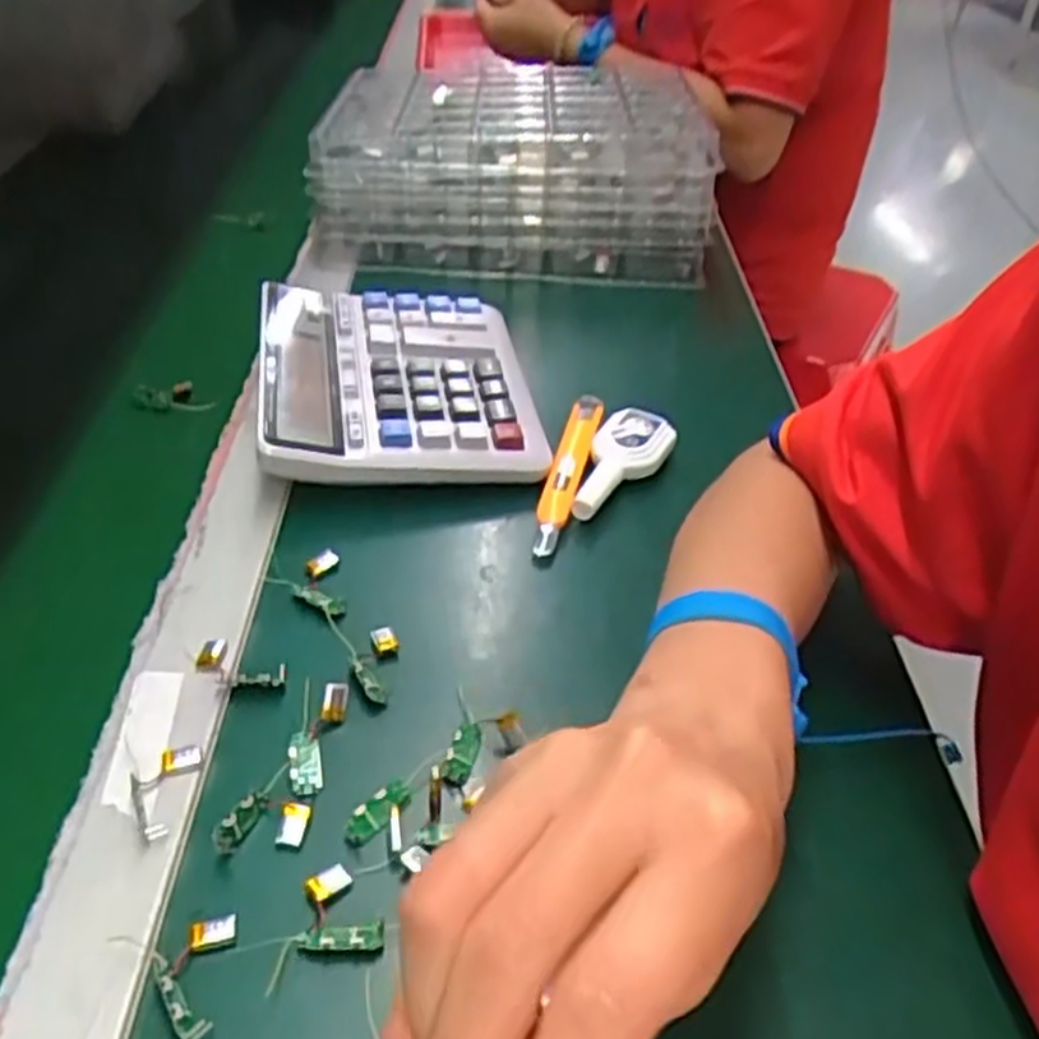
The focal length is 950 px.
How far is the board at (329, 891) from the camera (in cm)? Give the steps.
Edges: (339, 863), (339, 955)
Physical size ≈ 3.2 cm
Size in pixels = 955 − 863 = 92 px
Depth = focal length × physical size ÷ size in pixels = 950 × 3.2 ÷ 92 = 33.0 cm
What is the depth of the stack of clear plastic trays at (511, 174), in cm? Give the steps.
Edges: (308, 154), (716, 180)
Physical size ≈ 33.9 cm
Size in pixels = √((716 − 308)² + (180 − 154)²) = 409 px
Depth = focal length × physical size ÷ size in pixels = 950 × 33.9 ÷ 409 = 78.7 cm
